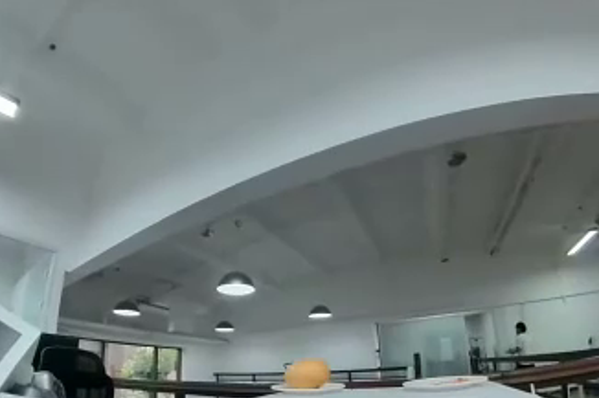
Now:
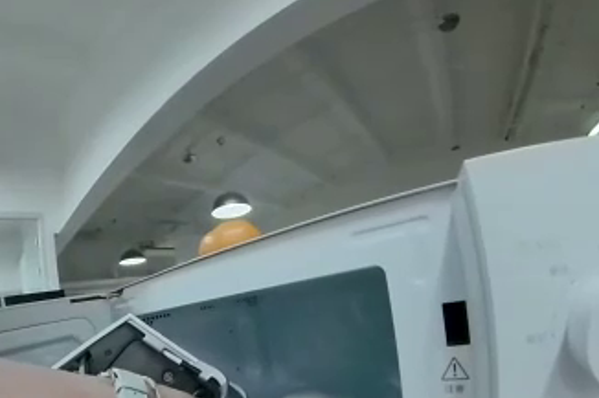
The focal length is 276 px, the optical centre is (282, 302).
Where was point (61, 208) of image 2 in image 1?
[80, 249]
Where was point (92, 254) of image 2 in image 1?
[89, 295]
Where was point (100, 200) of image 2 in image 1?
[121, 256]
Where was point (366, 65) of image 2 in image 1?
[378, 181]
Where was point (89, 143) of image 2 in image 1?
[124, 201]
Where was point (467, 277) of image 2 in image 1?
out of view
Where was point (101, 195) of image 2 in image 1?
[125, 252]
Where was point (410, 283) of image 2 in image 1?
out of view
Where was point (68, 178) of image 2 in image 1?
[94, 225]
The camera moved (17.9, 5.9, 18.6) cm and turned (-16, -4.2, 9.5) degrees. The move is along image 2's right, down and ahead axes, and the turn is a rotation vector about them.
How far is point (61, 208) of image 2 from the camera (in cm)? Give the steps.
Same point in image 1: (80, 249)
Lens distortion: too large to triangulate
Depth by eye ≈ 256.0 cm
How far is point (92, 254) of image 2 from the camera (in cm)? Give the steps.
Same point in image 1: (89, 295)
Lens distortion: too large to triangulate
Depth by eye ≈ 502.4 cm
